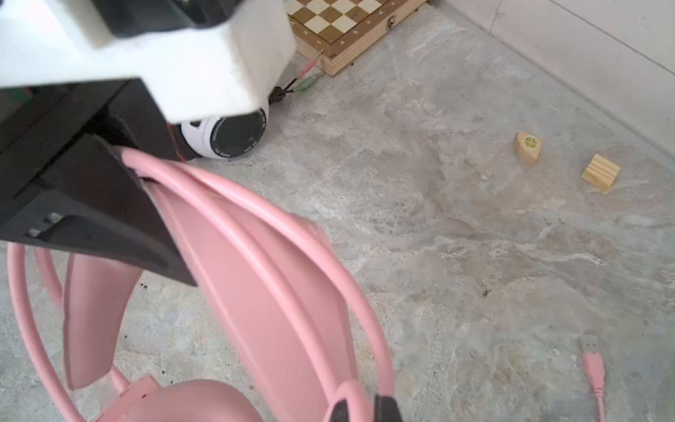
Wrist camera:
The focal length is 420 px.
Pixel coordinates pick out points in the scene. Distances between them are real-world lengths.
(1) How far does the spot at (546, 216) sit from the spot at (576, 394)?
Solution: Roughly 167 millimetres.
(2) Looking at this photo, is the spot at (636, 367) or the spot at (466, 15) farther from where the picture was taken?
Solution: The farther one is the spot at (466, 15).
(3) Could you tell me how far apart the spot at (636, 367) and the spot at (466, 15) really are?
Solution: It comes to 486 millimetres.
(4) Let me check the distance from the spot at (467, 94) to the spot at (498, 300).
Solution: That's roughly 253 millimetres.
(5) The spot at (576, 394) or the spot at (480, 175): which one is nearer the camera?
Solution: The spot at (576, 394), I think.
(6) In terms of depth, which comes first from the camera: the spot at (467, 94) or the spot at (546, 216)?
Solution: That's the spot at (546, 216).
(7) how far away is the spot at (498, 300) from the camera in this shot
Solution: Somewhere near 411 millimetres.
